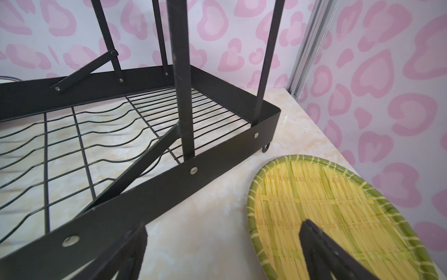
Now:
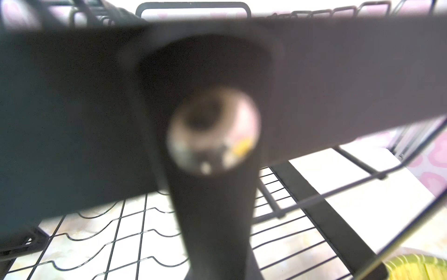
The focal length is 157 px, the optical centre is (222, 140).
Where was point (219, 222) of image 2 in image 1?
moved
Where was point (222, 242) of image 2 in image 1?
moved
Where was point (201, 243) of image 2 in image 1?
moved
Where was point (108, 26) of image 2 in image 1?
out of view
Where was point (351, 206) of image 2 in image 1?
hidden
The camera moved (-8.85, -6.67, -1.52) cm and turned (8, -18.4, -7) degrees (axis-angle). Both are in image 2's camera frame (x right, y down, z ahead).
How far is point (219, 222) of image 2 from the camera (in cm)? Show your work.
In image 1: it moved, so can't triangulate
Depth by eye ≈ 5.4 cm
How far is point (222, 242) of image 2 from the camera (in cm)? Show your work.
In image 1: it moved, so can't triangulate
Depth by eye ≈ 5.7 cm
